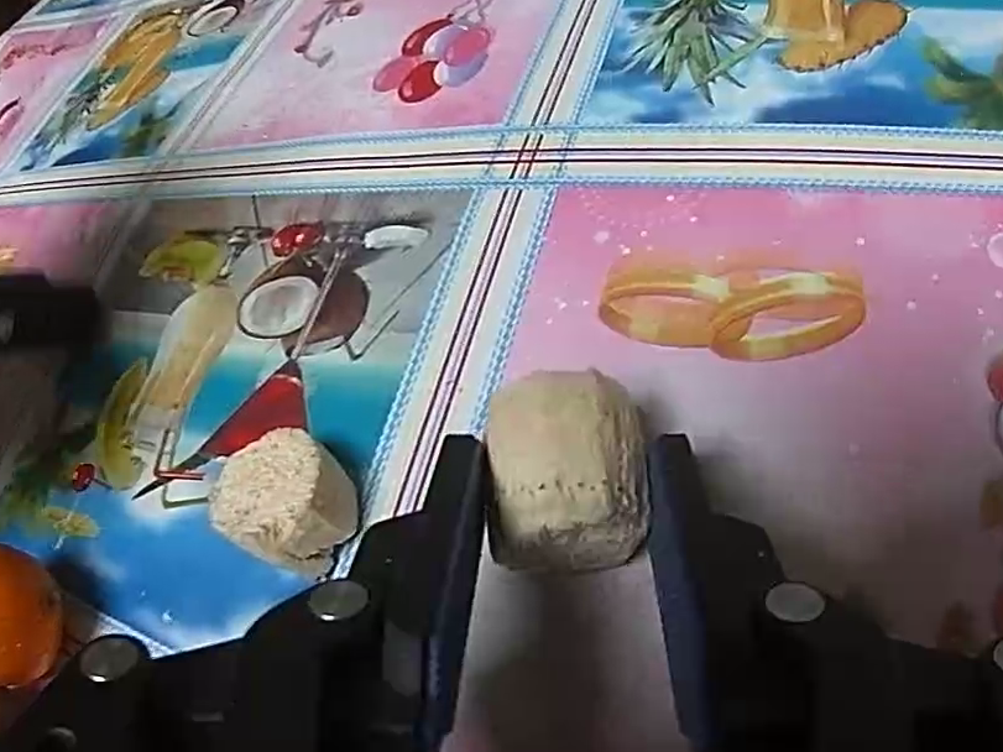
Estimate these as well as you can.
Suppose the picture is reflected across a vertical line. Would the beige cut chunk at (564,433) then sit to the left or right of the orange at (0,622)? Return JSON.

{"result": "left"}

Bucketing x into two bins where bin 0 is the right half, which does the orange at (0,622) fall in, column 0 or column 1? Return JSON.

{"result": "column 1"}

